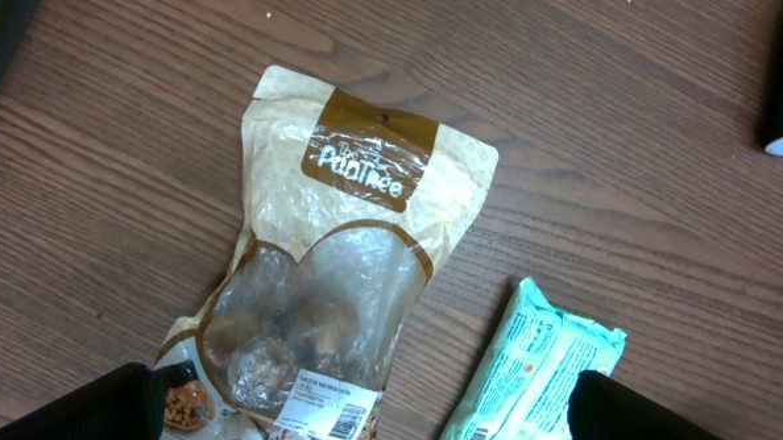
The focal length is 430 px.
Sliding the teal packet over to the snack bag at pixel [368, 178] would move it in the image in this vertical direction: up.
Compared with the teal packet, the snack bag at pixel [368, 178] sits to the left in the photo.
